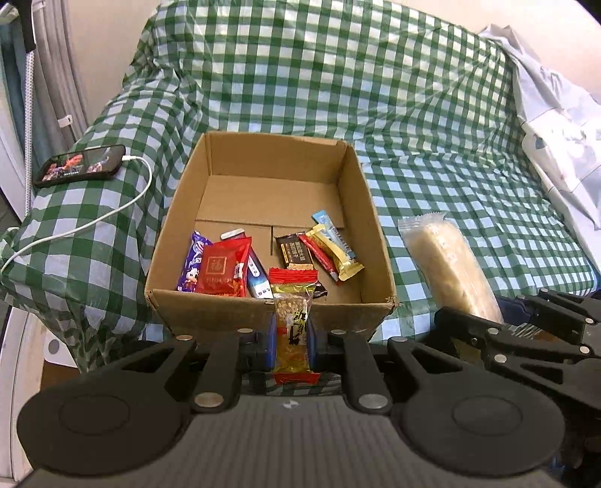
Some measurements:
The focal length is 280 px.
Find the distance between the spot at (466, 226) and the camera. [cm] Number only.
56.8
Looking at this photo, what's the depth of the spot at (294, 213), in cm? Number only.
50.1
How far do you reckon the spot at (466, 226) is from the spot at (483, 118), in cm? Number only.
53.1
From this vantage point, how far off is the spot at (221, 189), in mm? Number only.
517
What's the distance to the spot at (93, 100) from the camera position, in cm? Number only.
75.0
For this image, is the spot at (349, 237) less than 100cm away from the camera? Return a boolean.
true
